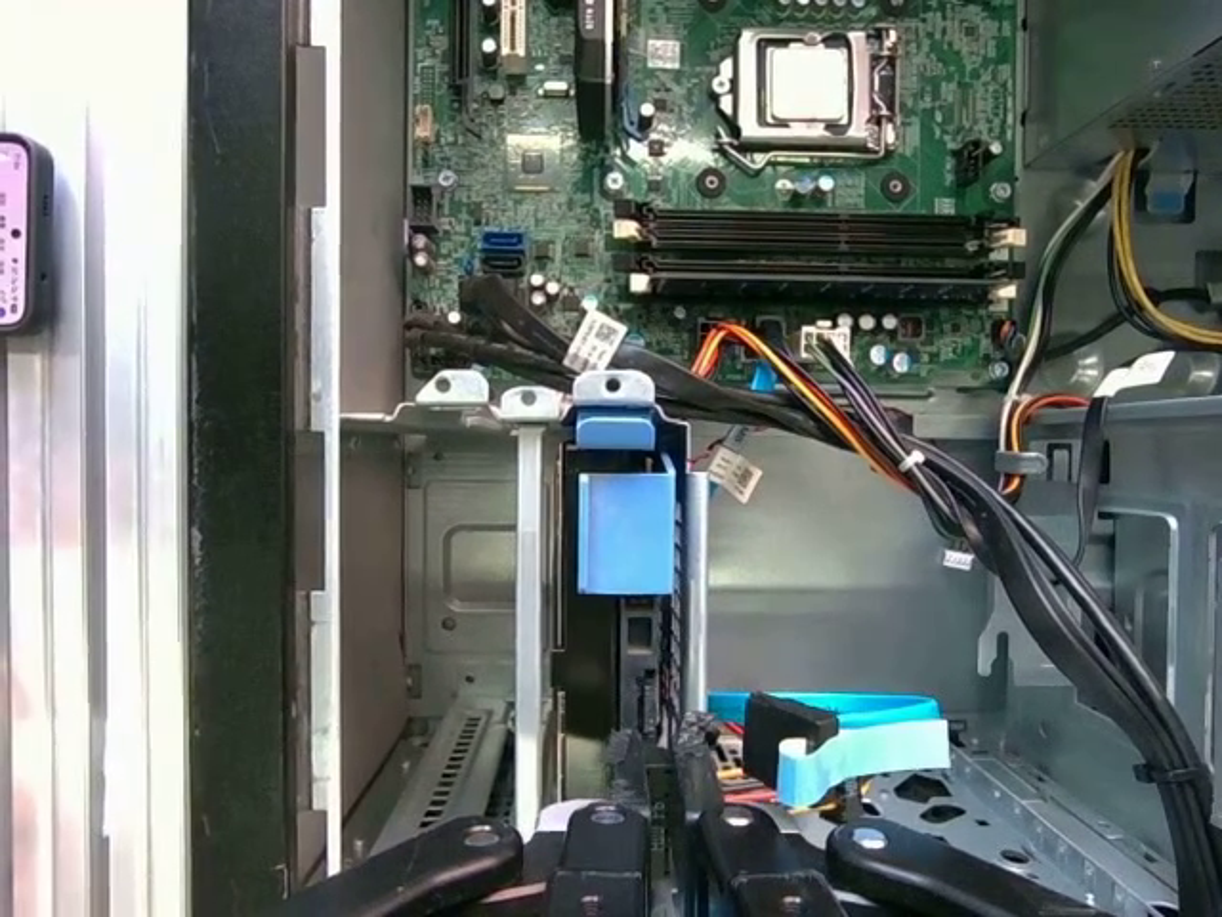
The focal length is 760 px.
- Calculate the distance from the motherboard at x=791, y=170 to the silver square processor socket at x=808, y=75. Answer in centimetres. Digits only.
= 3.7
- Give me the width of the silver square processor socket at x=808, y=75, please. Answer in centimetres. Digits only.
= 3.3
